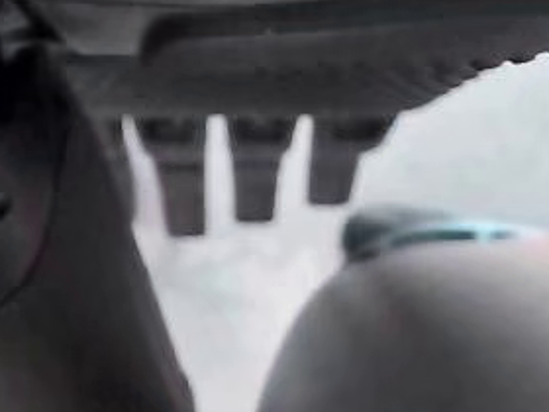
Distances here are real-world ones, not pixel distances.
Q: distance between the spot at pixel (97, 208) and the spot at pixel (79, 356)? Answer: 1.6 cm
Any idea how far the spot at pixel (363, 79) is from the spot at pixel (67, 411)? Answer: 5.0 cm
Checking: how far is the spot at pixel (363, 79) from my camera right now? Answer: 7.3 cm
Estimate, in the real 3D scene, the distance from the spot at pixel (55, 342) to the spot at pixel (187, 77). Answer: 3.5 cm
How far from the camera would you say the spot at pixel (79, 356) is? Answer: 6.0 cm
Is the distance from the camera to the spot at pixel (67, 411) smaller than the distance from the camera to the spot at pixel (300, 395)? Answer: yes
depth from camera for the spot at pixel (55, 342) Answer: 5.8 cm
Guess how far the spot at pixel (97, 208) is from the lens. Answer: 6.3 cm
